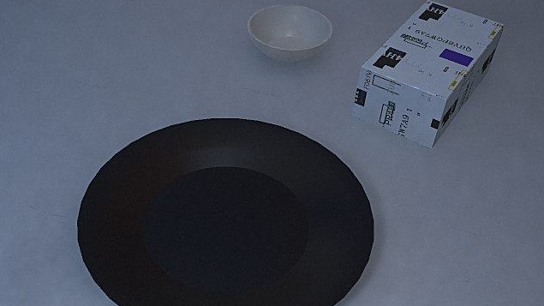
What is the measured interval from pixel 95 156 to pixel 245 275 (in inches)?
8.47

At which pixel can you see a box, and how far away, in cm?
(426,72), 68.3 cm

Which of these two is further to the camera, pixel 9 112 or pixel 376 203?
pixel 9 112

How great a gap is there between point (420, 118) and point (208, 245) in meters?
0.26

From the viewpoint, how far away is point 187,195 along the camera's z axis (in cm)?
62.0

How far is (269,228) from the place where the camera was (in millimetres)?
595

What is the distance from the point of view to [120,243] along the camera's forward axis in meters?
0.56

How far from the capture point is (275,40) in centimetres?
82.7

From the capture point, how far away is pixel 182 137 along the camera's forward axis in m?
0.66

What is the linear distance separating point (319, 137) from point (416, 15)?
19.7cm

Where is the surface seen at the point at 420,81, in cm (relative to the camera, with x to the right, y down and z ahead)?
(15.0, -7.2, 67.0)

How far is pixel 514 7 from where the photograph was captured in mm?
926

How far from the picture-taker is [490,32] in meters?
0.75

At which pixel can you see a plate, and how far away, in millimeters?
(225,229), 591 millimeters

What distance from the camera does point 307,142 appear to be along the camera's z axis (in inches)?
26.06

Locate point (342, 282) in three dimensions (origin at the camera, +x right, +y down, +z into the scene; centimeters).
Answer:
(5.8, 10.7, 53.7)

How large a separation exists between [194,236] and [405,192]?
0.703 ft

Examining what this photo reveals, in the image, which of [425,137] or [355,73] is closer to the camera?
[425,137]
